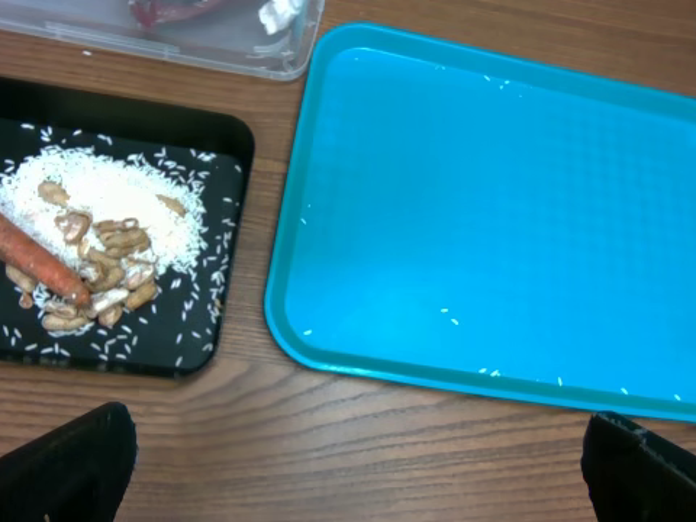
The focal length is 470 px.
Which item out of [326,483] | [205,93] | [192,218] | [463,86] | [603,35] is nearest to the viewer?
[326,483]

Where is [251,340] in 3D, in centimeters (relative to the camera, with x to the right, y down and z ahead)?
(-6.8, 5.6, 33.4)

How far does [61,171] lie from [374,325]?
0.25 metres

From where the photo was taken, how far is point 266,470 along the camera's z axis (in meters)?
0.31

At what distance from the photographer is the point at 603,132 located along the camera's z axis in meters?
0.43

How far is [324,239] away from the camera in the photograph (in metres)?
0.36

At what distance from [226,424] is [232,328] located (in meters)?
0.06

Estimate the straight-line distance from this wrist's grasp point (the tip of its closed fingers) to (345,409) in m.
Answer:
0.24

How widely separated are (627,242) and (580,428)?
0.542 ft

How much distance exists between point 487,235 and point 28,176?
349 millimetres

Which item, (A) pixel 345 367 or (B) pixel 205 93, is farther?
(B) pixel 205 93

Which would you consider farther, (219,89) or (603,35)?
(603,35)

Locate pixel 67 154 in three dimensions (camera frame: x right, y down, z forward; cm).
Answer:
(-20.7, -7.9, 35.2)

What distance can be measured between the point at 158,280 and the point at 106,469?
0.863 feet

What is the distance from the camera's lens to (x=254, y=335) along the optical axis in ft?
1.10

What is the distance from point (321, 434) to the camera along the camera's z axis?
12.62 inches

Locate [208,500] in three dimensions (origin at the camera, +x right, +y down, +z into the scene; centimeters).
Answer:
(-8.9, 15.3, 29.9)

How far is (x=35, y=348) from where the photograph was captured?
1.014ft

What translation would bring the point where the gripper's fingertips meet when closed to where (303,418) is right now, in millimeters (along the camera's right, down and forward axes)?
(-32, 74, 227)

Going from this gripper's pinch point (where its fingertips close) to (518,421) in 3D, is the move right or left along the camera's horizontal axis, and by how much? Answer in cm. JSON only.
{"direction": "right", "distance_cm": 12.4}

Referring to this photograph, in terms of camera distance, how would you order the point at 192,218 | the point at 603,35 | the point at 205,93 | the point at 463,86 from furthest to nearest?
the point at 603,35
the point at 463,86
the point at 205,93
the point at 192,218

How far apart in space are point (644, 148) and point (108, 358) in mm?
485

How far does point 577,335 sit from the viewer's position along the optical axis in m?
0.37

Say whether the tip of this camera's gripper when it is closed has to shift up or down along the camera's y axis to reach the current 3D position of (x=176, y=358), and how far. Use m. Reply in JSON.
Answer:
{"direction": "down", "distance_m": 0.032}

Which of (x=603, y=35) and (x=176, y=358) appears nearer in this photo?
(x=176, y=358)

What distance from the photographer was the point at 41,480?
69mm

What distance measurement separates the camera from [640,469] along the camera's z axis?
0.08 m
